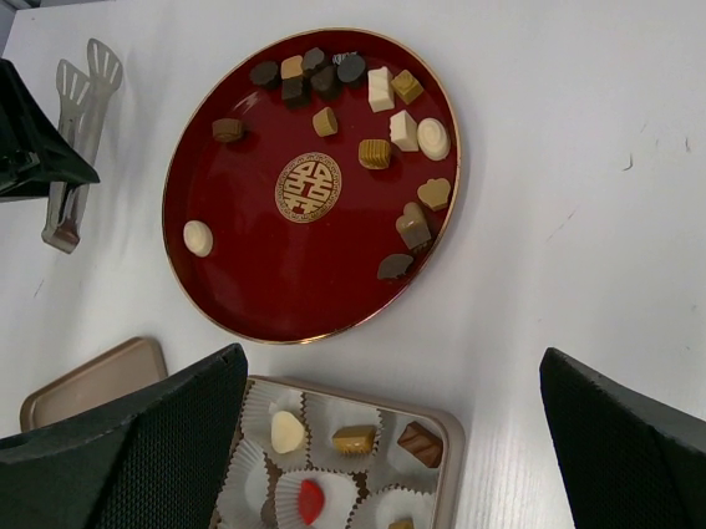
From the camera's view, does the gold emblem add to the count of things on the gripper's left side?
yes

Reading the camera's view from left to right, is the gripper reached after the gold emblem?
yes

